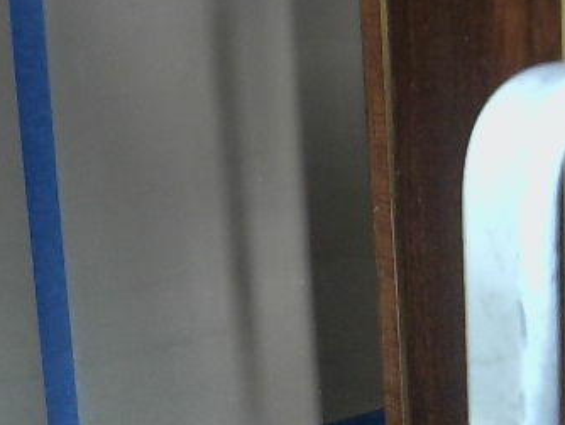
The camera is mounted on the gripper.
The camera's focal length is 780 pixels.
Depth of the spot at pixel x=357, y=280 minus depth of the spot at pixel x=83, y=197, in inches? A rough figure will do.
2 in
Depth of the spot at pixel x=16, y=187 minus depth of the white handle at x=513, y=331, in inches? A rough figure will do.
4 in
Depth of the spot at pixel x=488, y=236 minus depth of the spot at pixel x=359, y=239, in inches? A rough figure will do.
-6 in
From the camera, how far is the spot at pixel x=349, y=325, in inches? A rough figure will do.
12 in
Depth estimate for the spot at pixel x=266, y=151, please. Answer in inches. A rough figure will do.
11 in
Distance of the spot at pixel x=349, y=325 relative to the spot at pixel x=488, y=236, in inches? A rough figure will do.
6 in
